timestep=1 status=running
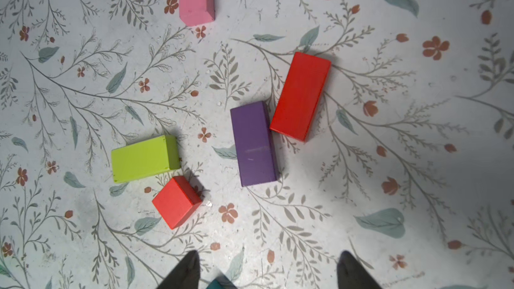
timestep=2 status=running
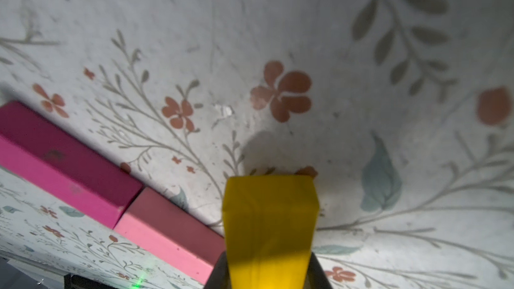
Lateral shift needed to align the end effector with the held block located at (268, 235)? 1 mm left.
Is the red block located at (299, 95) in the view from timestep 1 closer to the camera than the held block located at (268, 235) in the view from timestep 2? No.
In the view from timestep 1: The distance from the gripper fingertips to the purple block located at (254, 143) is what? About 88 mm.
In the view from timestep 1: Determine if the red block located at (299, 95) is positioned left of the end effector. No.
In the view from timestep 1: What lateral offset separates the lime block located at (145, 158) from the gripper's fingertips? 112 mm left.
